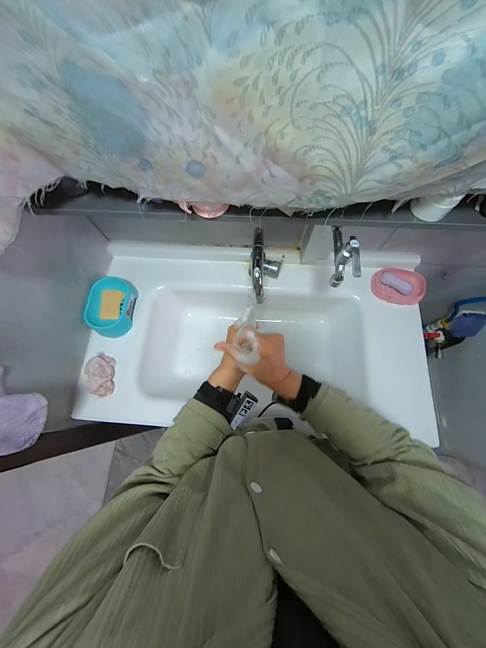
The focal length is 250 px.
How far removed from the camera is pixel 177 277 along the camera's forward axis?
0.76 m

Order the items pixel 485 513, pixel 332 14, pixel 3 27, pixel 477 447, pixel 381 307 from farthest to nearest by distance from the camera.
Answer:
1. pixel 477 447
2. pixel 381 307
3. pixel 485 513
4. pixel 3 27
5. pixel 332 14

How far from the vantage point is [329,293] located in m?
0.73

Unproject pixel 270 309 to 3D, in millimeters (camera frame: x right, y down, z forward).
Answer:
(89, -46, 807)

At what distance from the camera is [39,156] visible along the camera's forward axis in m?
0.36

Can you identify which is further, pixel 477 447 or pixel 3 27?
pixel 477 447

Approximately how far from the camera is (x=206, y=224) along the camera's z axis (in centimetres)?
65.7

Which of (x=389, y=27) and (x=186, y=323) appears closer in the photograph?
(x=389, y=27)

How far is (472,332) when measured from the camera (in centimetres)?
106.2

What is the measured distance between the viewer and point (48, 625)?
0.571 ft

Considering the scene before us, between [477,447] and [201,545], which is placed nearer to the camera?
[201,545]

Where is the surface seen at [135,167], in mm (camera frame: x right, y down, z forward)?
(-150, -217, 343)

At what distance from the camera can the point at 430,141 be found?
0.26 m

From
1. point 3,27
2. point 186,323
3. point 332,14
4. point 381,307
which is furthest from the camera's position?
point 186,323

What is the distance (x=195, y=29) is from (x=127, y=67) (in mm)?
73

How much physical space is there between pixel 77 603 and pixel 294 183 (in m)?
0.47

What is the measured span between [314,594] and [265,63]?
17.19 inches

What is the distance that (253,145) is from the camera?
0.967ft

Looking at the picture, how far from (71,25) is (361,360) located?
748mm

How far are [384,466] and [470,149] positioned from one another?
39.9 cm

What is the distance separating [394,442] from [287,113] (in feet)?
1.46

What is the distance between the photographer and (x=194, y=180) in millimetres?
339

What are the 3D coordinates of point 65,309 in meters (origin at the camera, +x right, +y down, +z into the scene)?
(-0.438, -0.037, 0.609)
